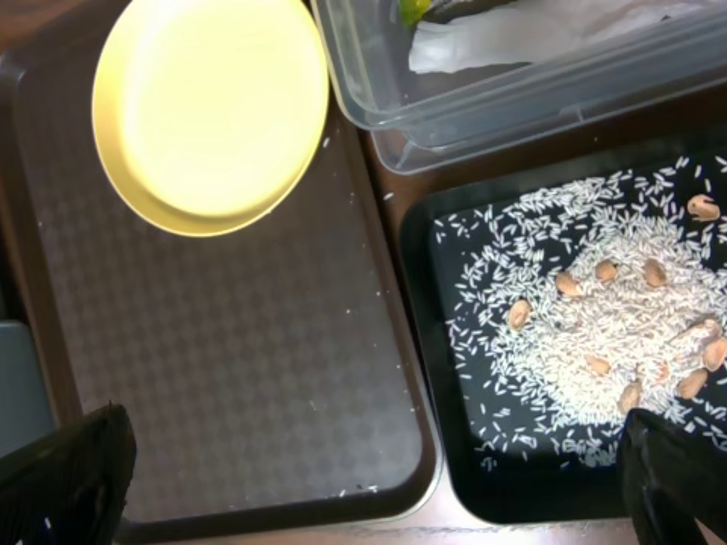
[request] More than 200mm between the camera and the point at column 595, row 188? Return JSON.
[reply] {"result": true}
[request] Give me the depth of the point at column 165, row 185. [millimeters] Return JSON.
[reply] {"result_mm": 364}
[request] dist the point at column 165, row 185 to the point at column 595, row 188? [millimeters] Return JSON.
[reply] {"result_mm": 292}
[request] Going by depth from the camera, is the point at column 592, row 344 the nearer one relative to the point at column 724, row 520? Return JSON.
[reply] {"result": false}
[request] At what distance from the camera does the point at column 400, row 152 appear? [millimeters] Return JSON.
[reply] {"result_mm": 311}
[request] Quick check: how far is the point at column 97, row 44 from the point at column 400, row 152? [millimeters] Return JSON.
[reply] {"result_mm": 259}
